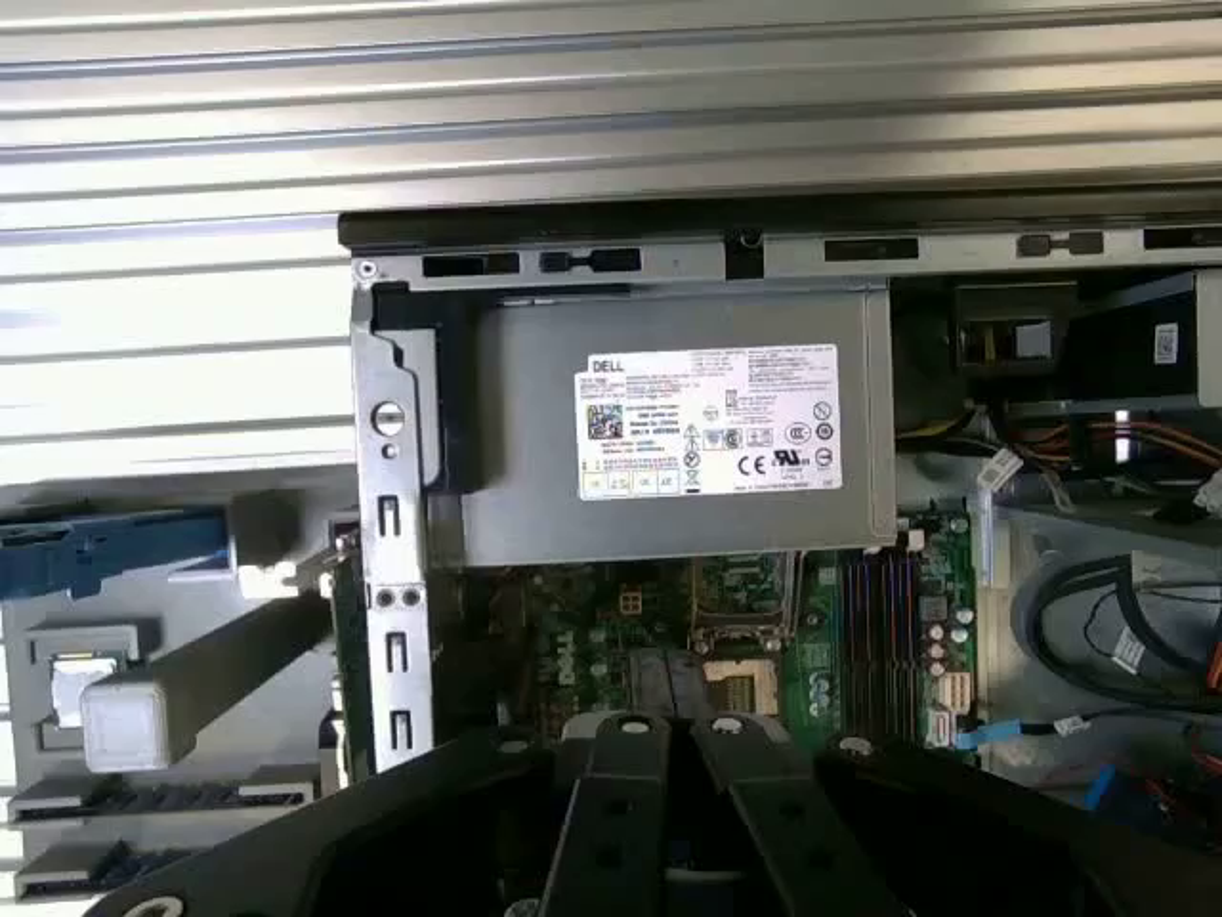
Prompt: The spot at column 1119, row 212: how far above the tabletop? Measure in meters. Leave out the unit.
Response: 0.158

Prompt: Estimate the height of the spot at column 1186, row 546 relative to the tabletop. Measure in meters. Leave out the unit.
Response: 0.125

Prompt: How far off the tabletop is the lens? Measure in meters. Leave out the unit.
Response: 0.372

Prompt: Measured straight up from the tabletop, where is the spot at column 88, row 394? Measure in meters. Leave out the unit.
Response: 0.000

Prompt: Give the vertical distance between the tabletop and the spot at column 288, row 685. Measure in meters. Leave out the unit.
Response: 0.000

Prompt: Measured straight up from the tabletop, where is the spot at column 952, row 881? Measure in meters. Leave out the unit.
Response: 0.278

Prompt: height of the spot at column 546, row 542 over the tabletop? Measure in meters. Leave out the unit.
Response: 0.149

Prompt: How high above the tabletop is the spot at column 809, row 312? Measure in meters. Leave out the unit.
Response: 0.148

